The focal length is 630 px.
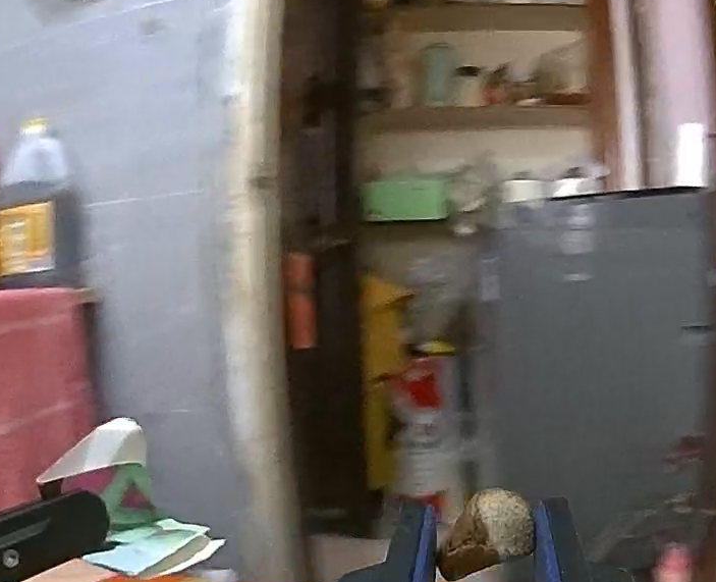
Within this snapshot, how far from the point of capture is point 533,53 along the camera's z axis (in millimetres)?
2052

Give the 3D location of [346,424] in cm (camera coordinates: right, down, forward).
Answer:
(-3.4, 35.5, 165.9)

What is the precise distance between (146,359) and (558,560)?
83.6 centimetres

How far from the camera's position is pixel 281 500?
865mm

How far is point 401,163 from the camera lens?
2120 millimetres

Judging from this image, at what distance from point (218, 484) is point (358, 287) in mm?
884

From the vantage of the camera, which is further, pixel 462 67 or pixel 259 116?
pixel 462 67

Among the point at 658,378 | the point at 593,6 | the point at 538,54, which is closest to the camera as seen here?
the point at 658,378

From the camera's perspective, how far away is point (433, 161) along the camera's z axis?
2106 mm

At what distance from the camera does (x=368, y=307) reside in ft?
5.710

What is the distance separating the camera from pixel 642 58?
68.58 inches

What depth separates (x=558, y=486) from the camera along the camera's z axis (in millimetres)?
1129

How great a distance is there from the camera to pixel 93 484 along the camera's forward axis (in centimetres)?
17.6

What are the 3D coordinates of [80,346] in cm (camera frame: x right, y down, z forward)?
(-38.0, 6.5, 79.2)

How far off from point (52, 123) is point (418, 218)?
1.255 m

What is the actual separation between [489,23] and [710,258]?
1349 millimetres

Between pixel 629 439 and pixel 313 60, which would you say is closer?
pixel 629 439

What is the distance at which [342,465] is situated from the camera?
1.661m

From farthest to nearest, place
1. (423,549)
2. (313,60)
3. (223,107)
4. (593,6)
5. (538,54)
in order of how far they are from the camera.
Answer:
(538,54)
(593,6)
(313,60)
(223,107)
(423,549)

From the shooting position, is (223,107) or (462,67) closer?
(223,107)

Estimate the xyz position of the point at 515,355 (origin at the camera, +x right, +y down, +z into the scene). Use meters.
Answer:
(0.293, 0.119, 1.138)

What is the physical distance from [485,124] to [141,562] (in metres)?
2.084

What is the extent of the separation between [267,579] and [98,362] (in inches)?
15.76
